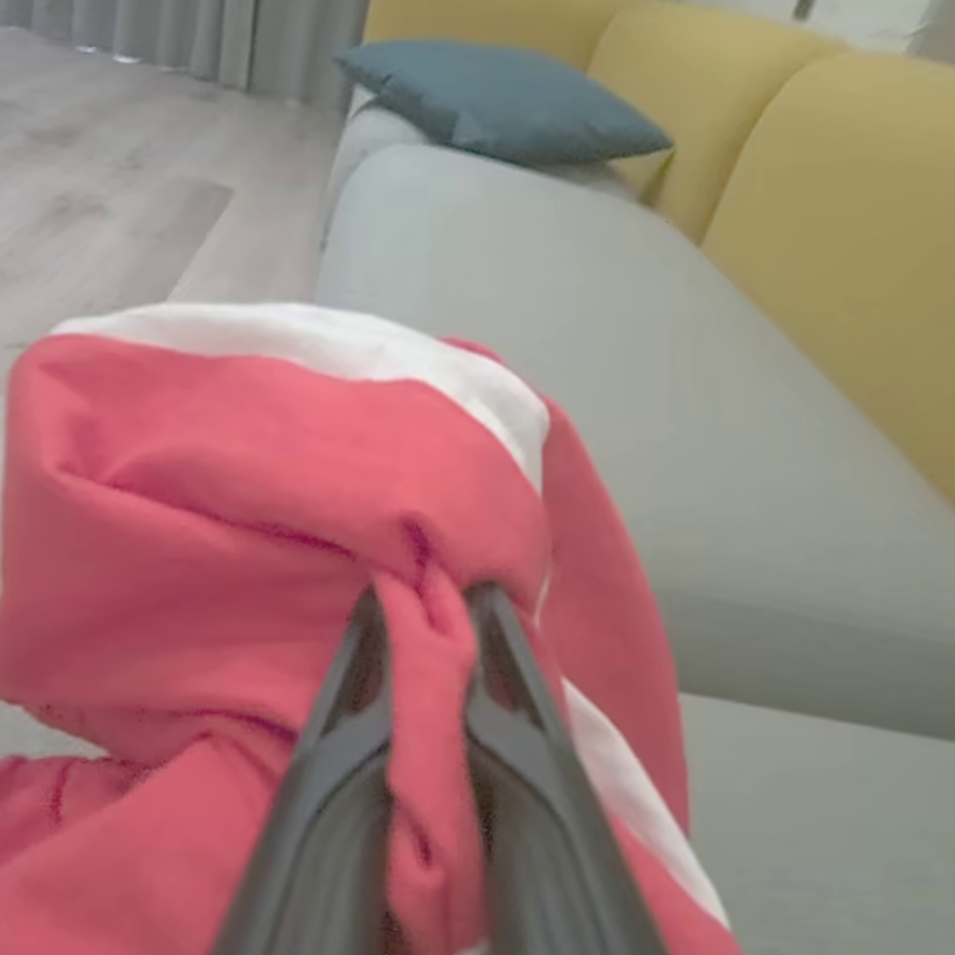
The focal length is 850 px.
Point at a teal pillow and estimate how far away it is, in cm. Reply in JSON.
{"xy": [493, 100], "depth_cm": 143.6}
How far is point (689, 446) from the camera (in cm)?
62.1
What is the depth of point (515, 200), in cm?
112.1
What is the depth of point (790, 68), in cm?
136.9
